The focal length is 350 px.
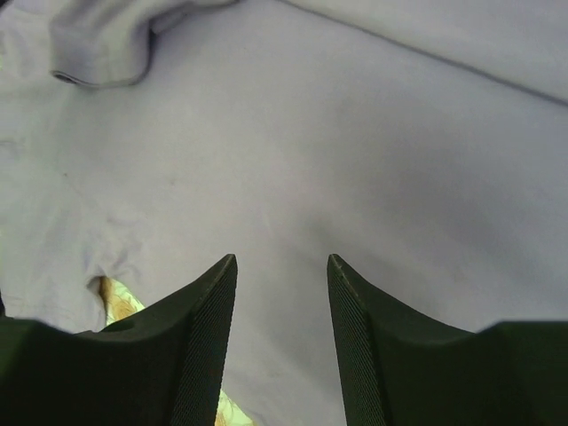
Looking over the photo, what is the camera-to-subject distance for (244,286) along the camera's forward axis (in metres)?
0.227

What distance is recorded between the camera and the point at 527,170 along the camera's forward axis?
6.04 inches

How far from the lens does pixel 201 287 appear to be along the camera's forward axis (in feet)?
0.341

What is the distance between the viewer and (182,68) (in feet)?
0.788

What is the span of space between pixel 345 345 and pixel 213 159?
16.3 cm

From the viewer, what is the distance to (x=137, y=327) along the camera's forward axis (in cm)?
7.4

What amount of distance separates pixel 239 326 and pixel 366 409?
0.162 meters

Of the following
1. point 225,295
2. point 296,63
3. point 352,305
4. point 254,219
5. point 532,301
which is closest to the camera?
point 352,305

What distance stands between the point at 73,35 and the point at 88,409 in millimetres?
341

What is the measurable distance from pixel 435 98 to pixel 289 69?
0.273 feet

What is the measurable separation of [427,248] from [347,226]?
0.042 meters

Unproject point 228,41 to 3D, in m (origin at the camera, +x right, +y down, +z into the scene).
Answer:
(-0.036, -0.112, 0.221)

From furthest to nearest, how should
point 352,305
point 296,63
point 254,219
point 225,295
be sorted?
point 254,219 → point 296,63 → point 225,295 → point 352,305

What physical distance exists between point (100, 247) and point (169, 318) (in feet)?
0.815

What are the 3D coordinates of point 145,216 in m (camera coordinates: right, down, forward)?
(-0.107, 0.000, 0.267)

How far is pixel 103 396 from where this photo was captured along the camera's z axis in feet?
0.160

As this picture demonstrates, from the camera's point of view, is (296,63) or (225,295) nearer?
(225,295)

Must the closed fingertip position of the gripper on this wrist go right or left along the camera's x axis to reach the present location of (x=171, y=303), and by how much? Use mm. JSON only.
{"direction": "left", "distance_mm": 28}

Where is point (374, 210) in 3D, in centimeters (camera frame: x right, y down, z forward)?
(4.8, -0.3, 18.5)

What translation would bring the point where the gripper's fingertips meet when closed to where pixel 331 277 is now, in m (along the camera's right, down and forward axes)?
(0.020, 0.005, -0.011)

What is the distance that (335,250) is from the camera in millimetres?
197

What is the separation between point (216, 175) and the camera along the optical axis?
0.232 m

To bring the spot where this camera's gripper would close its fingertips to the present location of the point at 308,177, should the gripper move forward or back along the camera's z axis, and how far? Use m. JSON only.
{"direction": "forward", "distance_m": 0.052}

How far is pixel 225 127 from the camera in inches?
8.90

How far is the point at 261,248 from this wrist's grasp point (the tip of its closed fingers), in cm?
7.2

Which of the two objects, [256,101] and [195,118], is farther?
[195,118]

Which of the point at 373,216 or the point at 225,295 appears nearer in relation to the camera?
the point at 225,295
